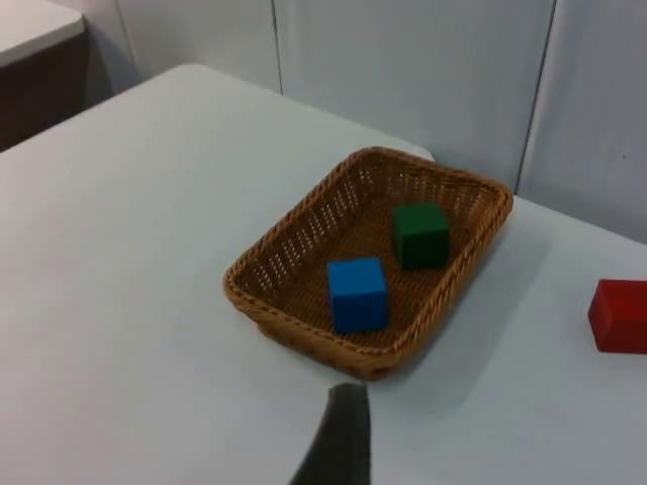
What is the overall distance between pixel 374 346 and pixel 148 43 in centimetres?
80.5

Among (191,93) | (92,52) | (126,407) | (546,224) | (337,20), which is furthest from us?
(92,52)

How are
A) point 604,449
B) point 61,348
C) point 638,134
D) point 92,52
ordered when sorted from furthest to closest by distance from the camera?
1. point 92,52
2. point 638,134
3. point 61,348
4. point 604,449

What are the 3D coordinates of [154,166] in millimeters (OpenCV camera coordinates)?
(-227, -127, 836)

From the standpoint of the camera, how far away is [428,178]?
27.78 inches

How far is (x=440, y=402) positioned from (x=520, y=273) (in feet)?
0.632

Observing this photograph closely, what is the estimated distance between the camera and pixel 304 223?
65.5 centimetres

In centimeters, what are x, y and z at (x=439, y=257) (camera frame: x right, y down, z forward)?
(12.2, -0.3, 64.4)

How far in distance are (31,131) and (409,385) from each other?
1.062 meters

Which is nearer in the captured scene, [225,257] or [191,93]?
[225,257]

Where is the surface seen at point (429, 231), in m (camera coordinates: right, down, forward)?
(0.107, -0.028, 0.620)

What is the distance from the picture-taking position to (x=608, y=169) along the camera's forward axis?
694mm

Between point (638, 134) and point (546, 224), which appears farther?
point (546, 224)

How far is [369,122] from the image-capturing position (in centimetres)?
88.1

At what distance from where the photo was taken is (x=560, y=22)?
637 millimetres

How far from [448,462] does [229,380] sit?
0.206 metres

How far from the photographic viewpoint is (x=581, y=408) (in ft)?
1.747

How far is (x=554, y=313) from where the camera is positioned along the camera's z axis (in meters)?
0.614

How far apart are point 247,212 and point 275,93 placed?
0.303m

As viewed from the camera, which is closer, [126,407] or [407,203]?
[126,407]

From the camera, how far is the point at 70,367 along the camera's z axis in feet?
1.933

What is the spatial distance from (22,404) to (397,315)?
35.5 centimetres

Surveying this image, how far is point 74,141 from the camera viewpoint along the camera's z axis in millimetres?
890
